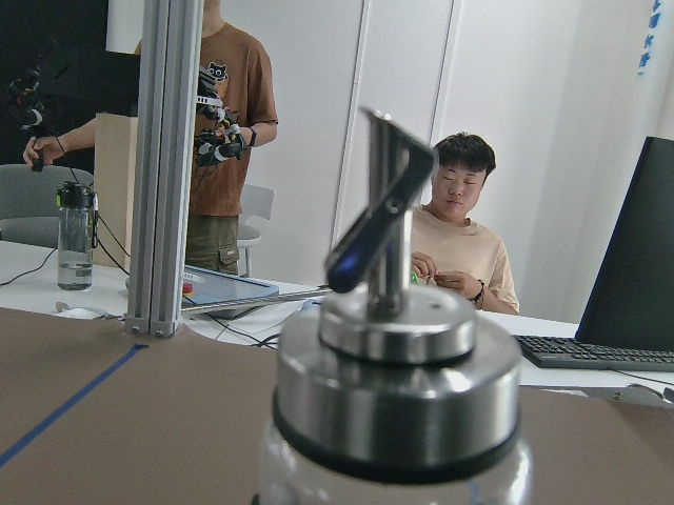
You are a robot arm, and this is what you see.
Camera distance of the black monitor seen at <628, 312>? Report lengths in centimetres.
Approximately 73.9 cm
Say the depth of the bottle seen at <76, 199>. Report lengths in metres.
Approximately 1.051 m
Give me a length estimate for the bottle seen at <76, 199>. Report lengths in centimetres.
Approximately 23.8 cm
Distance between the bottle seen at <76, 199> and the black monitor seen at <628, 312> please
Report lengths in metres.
Approximately 1.073 m
